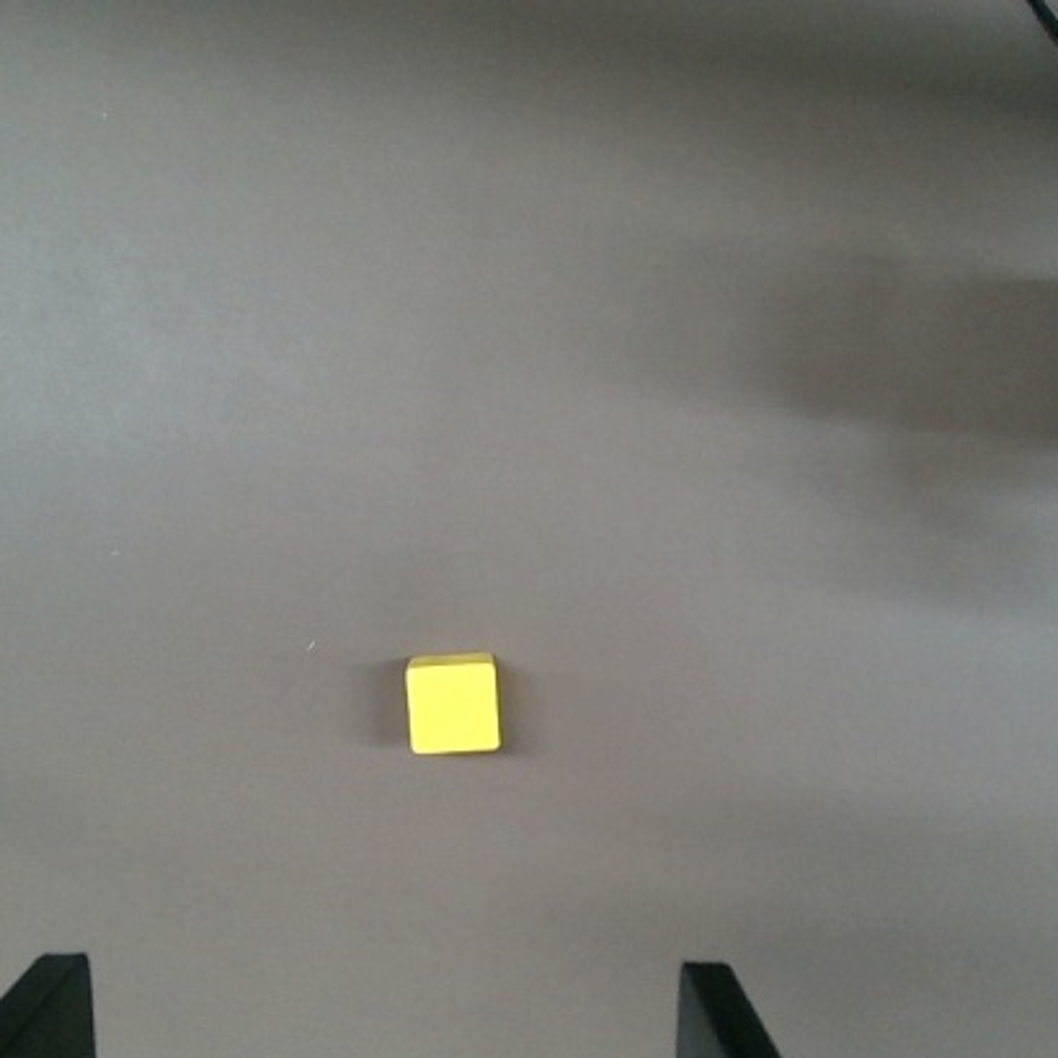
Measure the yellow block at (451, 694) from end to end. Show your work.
Physical size ≈ 5.4 cm
Endpoints: (450, 657), (455, 752)
Size in pixels = √((455 − 450)² + (752 − 657)²) = 95 px
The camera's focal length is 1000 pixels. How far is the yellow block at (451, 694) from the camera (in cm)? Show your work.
Depth = focal length × physical size ÷ size in pixels = 1000 × 5.4 ÷ 95 = 56.8 cm
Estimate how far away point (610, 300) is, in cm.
58.4
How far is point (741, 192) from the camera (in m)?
0.58
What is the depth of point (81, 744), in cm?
61.4
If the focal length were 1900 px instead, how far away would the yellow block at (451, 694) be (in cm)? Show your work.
Depth = focal length × physical size ÷ size in pixels = 1900 × 5.4 ÷ 95 = 108.0 cm
